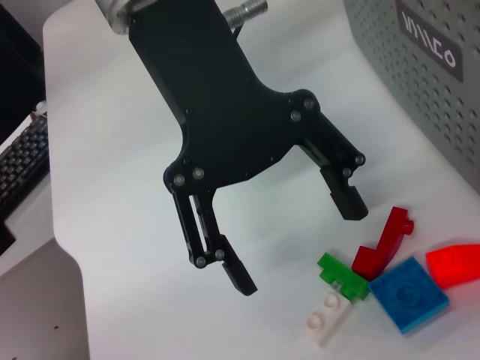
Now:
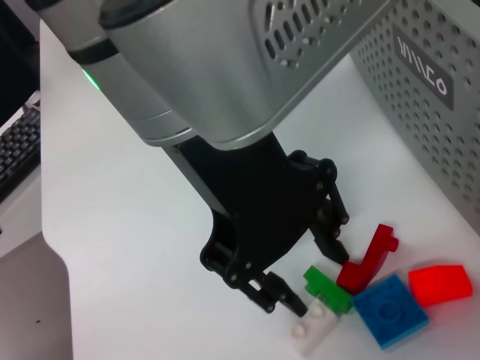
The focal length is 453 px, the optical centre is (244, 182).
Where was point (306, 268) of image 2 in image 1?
[320, 256]
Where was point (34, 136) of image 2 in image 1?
[43, 143]
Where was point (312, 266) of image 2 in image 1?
[326, 253]
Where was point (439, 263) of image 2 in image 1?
[456, 243]
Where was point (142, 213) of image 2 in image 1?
[152, 210]
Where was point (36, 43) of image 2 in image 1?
[41, 53]
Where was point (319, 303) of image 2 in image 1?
[333, 291]
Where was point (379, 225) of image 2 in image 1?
[393, 208]
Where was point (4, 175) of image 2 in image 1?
[15, 183]
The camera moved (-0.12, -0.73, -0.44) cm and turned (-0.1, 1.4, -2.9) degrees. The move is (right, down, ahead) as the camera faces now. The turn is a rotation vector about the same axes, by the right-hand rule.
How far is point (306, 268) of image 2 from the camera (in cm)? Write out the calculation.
Same point in image 1: (320, 256)
Lens distortion: small
With the camera's turn undone = (320, 256) rotated by (0.1, -1.4, 2.9) degrees = (305, 258)
Disparity in y = 258 - 268 = -10 px
Pixels from centre = 258 - 182 = 76 px
Depth = (focal length * move down - pixels from centre * move ahead) / disparity = (453 * (-0.73) - 76 * (-0.44)) / (-10) = (-330.69 - (-33.44)) / (-10) = -297.25 / (-10) = 29.7 cm
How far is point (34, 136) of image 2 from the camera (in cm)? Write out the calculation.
Same point in image 1: (43, 143)
Lens distortion: small
With the camera's turn undone = (43, 143) rotated by (0.1, -1.4, 2.9) degrees = (32, 131)
Disparity in y = 131 - 136 = -5 px, too small to triangulate
Depth: about 81.0 cm
